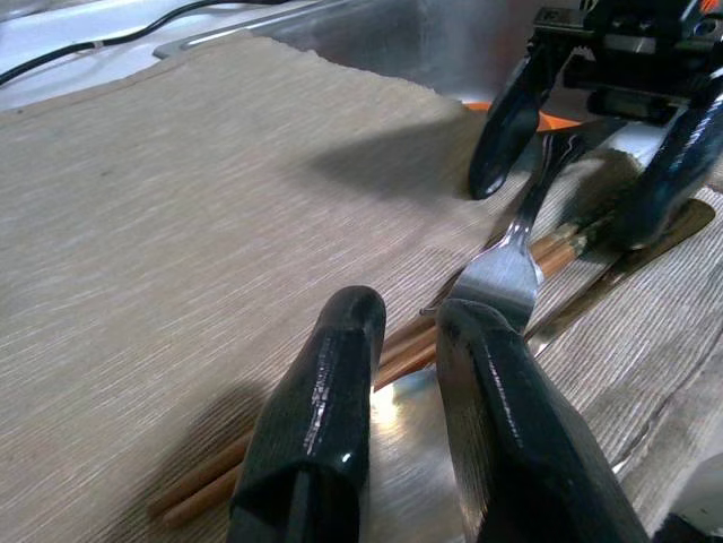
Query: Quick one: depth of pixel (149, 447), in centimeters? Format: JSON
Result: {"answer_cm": 11.7}
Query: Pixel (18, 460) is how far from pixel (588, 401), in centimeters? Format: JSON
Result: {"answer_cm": 14.8}
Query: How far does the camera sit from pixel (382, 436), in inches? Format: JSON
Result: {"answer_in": 4.6}
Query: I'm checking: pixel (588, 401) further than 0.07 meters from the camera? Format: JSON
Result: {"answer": true}
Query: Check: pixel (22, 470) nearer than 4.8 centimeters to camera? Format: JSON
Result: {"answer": false}
